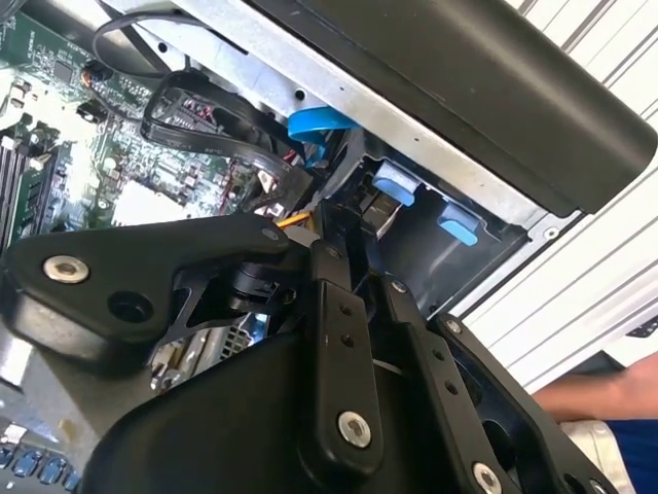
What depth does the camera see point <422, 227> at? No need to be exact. ~23 centimetres
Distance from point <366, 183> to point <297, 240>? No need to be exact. ~4 centimetres
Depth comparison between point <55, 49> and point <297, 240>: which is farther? point <55, 49>
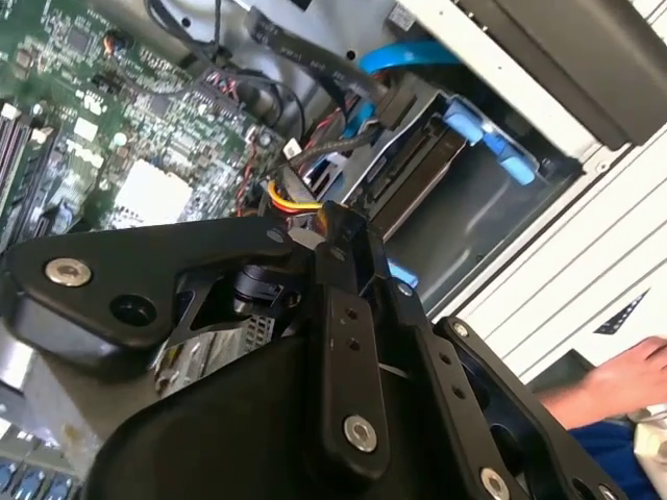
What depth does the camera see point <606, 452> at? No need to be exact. ~69 centimetres
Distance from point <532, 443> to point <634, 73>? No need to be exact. ~13 centimetres
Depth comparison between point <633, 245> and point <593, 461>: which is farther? point <633, 245>
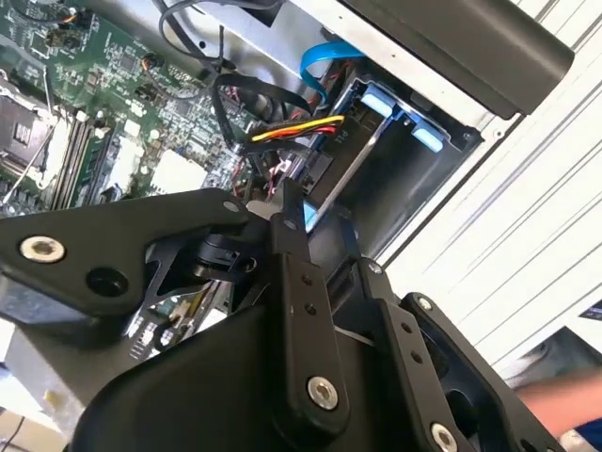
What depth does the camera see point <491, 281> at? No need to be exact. ~40 centimetres
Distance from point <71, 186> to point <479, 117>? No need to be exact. ~37 centimetres
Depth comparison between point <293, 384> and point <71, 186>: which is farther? point <71, 186>
